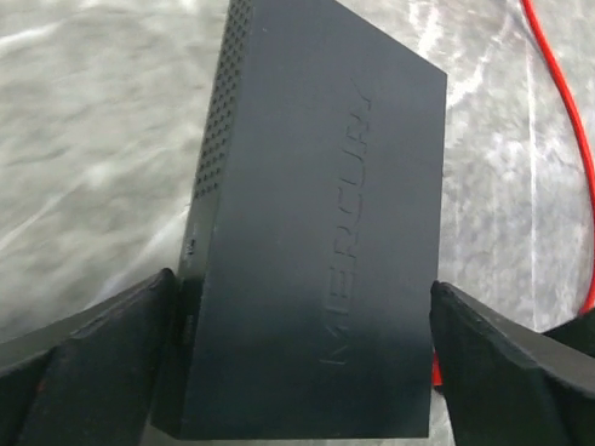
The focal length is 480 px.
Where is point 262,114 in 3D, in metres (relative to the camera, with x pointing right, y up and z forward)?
(-0.011, 0.034, 0.148)

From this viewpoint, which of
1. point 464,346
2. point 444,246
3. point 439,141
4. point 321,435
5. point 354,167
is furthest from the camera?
point 444,246

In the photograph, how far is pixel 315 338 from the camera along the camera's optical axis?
148 mm

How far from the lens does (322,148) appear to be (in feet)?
0.525

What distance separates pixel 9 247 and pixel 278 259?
2.92 inches

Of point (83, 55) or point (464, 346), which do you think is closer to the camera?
point (464, 346)

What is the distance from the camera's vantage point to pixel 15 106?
13.9 centimetres

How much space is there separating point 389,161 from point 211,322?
0.298ft

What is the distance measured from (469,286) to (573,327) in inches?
3.74

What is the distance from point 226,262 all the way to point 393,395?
0.256 ft

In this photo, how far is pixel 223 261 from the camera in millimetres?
134

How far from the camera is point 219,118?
6.04 inches

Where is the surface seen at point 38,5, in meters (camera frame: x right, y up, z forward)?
(-0.078, 0.065, 0.147)

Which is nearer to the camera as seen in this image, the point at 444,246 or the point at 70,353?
the point at 70,353

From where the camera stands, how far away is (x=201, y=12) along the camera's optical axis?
17.8 cm

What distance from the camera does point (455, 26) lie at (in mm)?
271

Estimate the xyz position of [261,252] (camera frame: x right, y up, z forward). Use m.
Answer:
(-0.011, -0.009, 0.141)

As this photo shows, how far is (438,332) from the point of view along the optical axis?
14.1 centimetres

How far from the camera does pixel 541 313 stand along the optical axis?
27.8 centimetres

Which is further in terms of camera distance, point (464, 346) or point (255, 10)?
point (255, 10)

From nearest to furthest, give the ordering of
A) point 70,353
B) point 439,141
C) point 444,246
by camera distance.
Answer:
point 70,353 → point 439,141 → point 444,246

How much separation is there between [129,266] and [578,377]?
12.5 centimetres

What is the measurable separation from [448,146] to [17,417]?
227 millimetres
